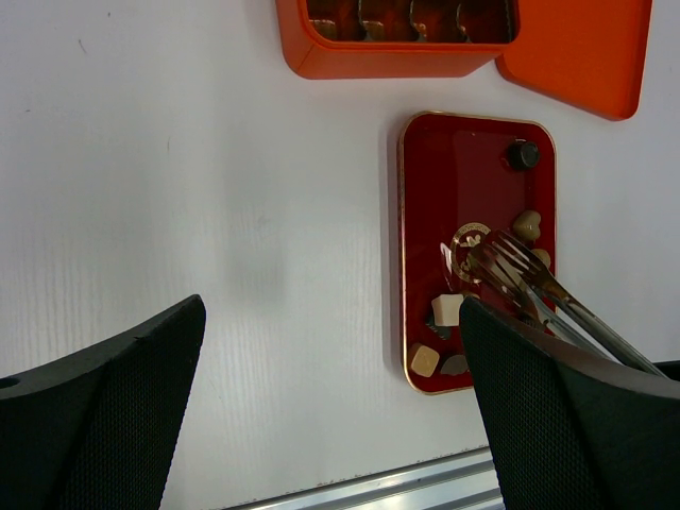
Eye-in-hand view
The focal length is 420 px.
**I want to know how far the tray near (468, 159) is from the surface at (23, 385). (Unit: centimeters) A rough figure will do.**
37 centimeters.

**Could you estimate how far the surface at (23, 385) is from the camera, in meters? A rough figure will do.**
0.08 meters.

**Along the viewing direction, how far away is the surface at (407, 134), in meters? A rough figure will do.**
0.35 meters.

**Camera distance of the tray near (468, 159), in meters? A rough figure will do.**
0.38 meters.

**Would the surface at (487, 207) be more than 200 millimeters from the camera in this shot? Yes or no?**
Yes.

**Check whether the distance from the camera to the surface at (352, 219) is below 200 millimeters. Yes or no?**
No.

